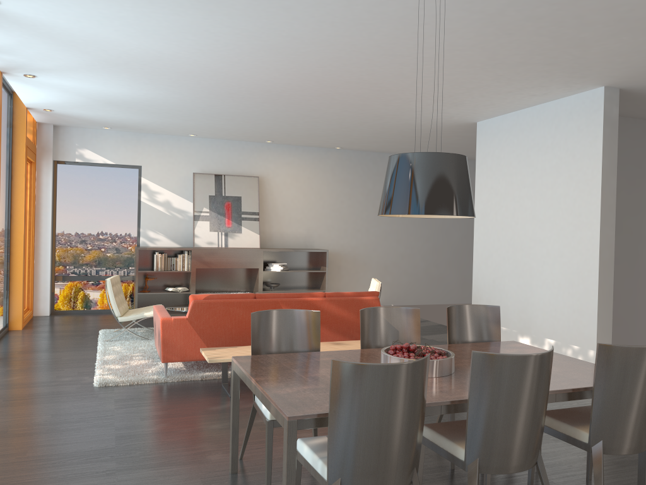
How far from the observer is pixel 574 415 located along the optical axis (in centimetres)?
322

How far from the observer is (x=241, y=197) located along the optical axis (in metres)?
10.3

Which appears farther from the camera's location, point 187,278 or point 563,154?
point 187,278

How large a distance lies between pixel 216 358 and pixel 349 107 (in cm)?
391

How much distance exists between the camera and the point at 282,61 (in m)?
5.46

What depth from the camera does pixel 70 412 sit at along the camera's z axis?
449 centimetres

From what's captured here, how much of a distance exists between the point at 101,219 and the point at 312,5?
688 centimetres

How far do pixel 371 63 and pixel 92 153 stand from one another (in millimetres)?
6012

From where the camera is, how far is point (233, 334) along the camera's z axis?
5.61 metres

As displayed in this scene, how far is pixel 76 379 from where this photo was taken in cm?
543

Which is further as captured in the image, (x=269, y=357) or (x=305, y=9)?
(x=305, y=9)

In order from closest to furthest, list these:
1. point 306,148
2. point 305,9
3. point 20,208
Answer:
point 305,9 < point 20,208 < point 306,148

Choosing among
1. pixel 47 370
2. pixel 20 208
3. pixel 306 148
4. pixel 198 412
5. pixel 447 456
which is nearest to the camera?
pixel 447 456

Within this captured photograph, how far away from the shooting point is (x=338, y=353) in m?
3.63

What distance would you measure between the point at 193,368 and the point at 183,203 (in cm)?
483

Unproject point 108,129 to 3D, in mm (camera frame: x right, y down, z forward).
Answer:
(-3662, -1842, 9565)

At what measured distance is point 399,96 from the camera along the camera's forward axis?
672 cm

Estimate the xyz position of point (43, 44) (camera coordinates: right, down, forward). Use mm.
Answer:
(-2558, -1768, 5127)

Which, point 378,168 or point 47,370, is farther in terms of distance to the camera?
point 378,168

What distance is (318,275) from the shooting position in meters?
10.7

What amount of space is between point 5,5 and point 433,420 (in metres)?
4.62

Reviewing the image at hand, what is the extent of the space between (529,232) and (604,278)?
3.93 ft

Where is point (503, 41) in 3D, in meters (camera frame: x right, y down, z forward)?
(1.53, -1.66, 4.75)
